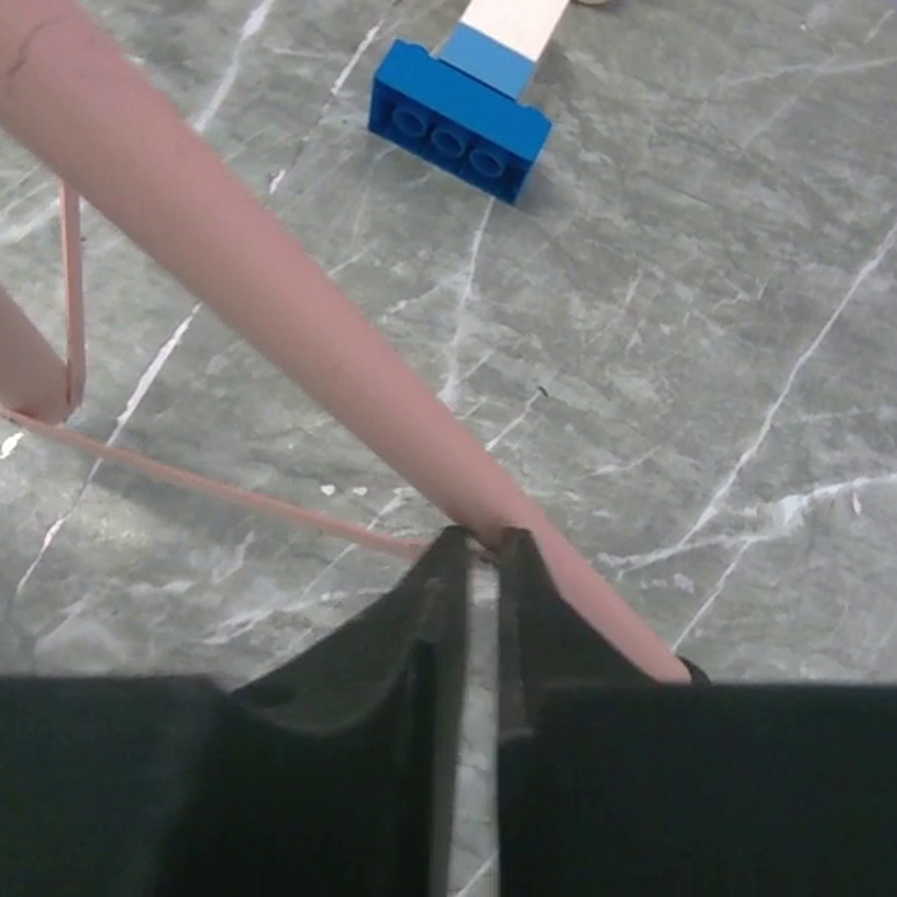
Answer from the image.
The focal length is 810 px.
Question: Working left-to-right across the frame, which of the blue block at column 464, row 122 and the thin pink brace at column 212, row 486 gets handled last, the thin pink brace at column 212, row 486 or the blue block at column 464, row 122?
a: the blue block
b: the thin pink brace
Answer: a

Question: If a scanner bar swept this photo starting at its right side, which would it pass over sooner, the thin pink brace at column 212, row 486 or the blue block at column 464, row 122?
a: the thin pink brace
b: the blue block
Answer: b

